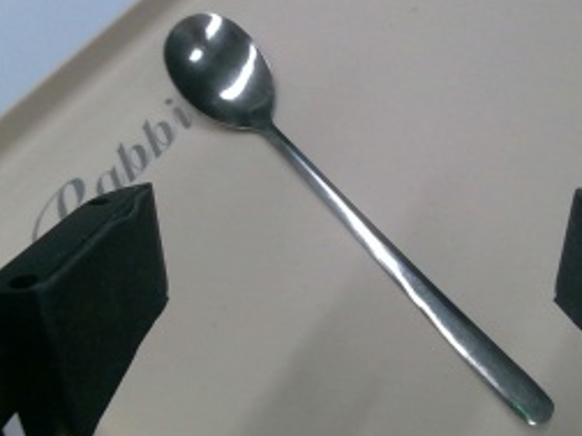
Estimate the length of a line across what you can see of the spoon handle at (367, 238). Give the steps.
Actual size ≈ 13.3 cm
Edges: (262, 133), (547, 419)
Size in pixels = √((547 - 262)² + (419 - 133)²) = 404 px
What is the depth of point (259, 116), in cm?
19.0
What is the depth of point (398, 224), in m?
0.168
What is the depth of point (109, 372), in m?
0.080
